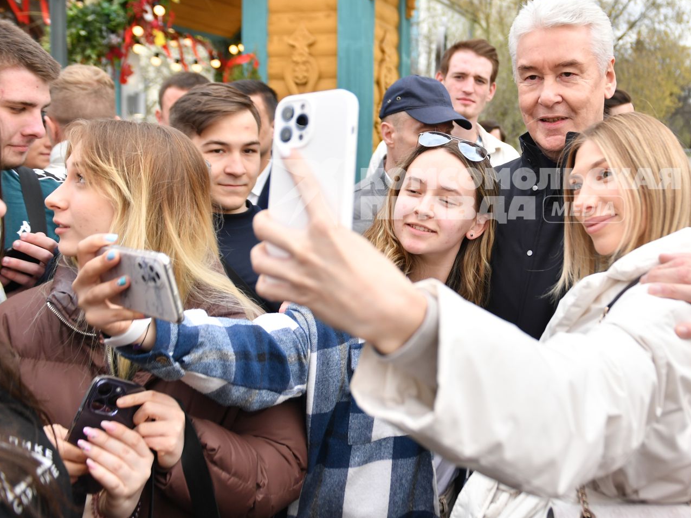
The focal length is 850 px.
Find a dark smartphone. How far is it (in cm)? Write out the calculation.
Location: (100, 412)
Edge pixels: (76, 484), (116, 377)
Apparent size = √((116 - 76)² + (484 - 377)²) = 114 px
Actual size ≈ 13.7 cm
Depth = focal length · actual size / apparent size = 850 · 13.7 / 114 = 102.1 cm
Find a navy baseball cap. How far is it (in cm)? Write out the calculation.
Location: (420, 102)
Edge pixels: (386, 91), (472, 123)
Apparent size = √((472 - 386)² + (123 - 91)²) = 92 px
Actual size ≈ 22.3 cm
Depth = focal length · actual size / apparent size = 850 · 22.3 / 92 = 206.0 cm
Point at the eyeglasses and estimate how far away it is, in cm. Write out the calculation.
Location: (462, 144)
Edge pixels: (419, 135), (486, 155)
Apparent size = √((486 - 419)² + (155 - 135)²) = 70 px
Actual size ≈ 12.2 cm
Depth = focal length · actual size / apparent size = 850 · 12.2 / 70 = 148.1 cm
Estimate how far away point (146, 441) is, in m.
1.02
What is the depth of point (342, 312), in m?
0.73
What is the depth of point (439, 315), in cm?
75.7
